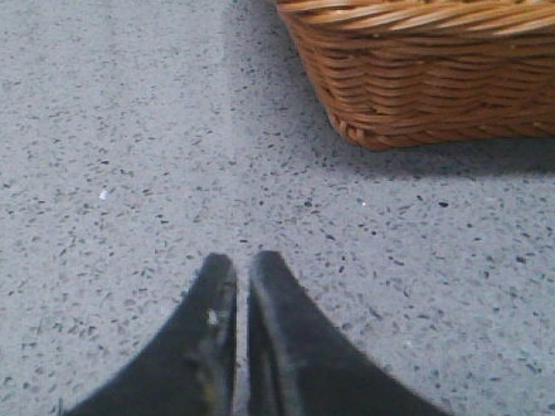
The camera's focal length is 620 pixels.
For the surface at (310, 136) versus the brown basket near (441, 63), the deeper object is the surface at (310, 136).
As for the surface at (388, 58) and the surface at (379, 377), the farther away is the surface at (388, 58).
The z-distance from the camera to the surface at (526, 64) is 194 mm.
From the surface at (379, 377) to the brown basket near (441, 63) it is 138 mm.
The distance from the camera to the surface at (50, 126) comes out to 234 mm.
The scene depth at the surface at (506, 290) is 181 mm.
The distance of the surface at (50, 126) from the surface at (200, 231) is about 85 mm.
Relative to the camera, the surface at (200, 231) sits at a depth of 193 mm.
